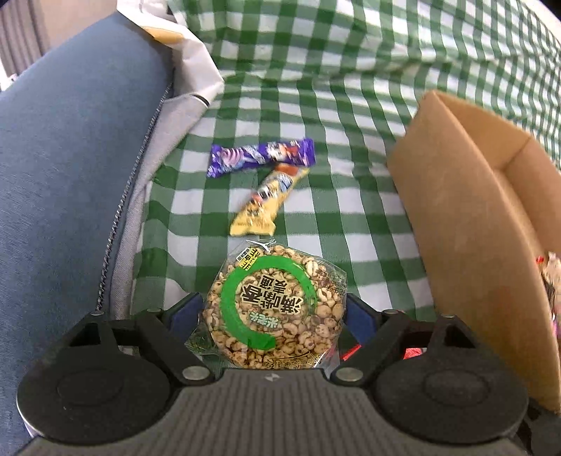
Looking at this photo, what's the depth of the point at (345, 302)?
13.1cm

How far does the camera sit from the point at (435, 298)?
23.5cm

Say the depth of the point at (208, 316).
13.2cm

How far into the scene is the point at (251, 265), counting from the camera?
14.2cm

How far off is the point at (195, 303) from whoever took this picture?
12.6cm

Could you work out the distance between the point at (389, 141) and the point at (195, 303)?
36.3cm

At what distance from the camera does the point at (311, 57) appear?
38.1cm

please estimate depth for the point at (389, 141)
35.6cm

